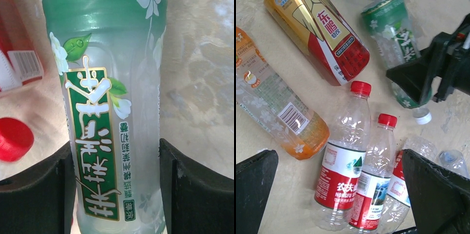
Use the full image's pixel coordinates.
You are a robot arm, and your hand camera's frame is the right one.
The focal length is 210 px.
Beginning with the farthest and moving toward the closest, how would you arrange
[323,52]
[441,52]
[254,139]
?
[254,139] > [323,52] > [441,52]

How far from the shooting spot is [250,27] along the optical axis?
26.7 cm

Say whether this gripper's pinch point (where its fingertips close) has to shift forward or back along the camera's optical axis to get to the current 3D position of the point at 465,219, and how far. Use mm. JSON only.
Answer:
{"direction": "back", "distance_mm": 78}

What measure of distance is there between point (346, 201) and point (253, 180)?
0.223m

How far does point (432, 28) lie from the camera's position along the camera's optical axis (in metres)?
0.448

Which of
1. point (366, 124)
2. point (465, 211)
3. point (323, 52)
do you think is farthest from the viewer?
point (366, 124)

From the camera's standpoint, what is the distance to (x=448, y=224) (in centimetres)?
8.1

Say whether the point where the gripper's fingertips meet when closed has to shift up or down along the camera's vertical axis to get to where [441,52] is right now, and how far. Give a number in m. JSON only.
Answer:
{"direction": "up", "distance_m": 0.100}

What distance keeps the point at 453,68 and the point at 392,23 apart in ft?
0.347

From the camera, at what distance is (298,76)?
1.011ft

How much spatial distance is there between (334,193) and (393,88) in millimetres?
194

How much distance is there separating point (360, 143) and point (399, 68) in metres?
0.125

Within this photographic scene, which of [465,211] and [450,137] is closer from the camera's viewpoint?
[465,211]

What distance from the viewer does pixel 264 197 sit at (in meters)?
0.125

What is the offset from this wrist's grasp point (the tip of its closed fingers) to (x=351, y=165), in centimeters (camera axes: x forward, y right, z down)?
(15.7, 0.8, 4.4)

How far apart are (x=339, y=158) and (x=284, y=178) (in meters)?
0.091

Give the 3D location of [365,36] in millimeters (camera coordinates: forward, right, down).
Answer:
(363, 22, -139)

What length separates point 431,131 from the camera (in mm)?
492

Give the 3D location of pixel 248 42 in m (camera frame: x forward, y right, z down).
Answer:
(0.220, -0.111, -0.079)

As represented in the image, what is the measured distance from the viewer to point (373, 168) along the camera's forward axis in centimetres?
33.9

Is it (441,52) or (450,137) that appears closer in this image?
(441,52)

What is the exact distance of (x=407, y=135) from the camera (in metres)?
0.451

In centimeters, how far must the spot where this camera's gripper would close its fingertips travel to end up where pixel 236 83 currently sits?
14.6

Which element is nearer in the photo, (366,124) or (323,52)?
(323,52)

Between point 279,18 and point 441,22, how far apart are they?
1.190 ft

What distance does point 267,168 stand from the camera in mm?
129

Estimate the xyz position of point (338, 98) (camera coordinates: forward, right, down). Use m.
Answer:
(0.348, -0.025, -0.030)
